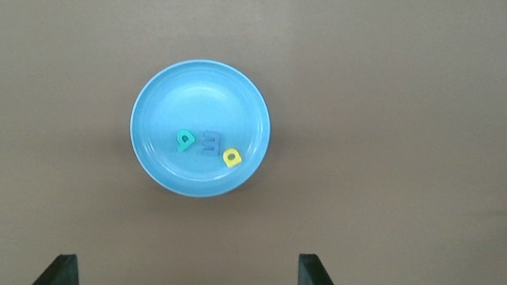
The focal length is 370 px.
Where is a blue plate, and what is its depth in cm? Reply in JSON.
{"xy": [200, 119], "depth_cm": 54.6}
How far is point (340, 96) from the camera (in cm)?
55.1
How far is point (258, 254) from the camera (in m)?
0.586
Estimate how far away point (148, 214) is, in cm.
57.4
